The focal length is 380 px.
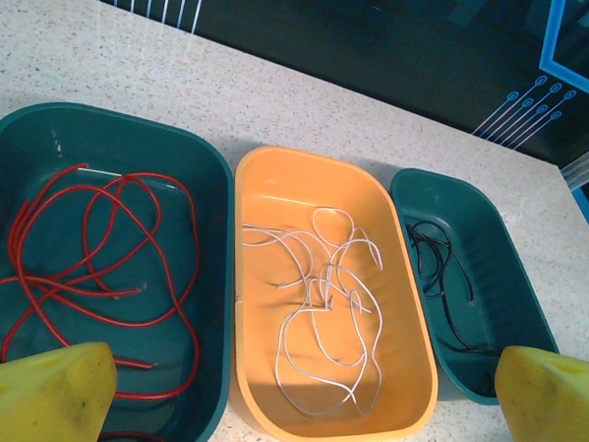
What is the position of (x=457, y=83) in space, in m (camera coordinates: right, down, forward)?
(0.255, -0.215, 0.593)

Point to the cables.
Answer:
(324,295)

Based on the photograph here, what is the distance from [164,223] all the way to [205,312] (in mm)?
91

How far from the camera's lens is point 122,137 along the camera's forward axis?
310 millimetres

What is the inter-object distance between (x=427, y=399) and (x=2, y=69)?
18.22 inches

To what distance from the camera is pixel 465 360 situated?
1.302 feet

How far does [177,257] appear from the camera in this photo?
32.3 cm

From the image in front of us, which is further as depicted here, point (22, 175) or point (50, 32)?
point (50, 32)

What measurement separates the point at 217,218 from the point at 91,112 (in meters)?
0.123

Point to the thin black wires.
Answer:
(436, 257)

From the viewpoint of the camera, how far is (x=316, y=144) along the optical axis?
482 millimetres

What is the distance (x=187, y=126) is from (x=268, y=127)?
0.099 meters

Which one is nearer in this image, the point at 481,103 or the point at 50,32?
the point at 50,32

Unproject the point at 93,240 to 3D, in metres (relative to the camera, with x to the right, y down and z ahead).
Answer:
(-0.158, 0.016, 0.302)

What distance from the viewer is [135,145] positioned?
1.043ft

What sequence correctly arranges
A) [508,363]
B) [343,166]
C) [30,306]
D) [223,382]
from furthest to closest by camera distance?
[343,166] > [30,306] > [223,382] > [508,363]

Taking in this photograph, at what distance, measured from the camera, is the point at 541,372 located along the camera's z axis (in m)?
0.077

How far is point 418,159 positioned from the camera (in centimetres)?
56.2

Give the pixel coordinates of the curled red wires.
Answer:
[92,286]

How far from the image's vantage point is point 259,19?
48.9 centimetres
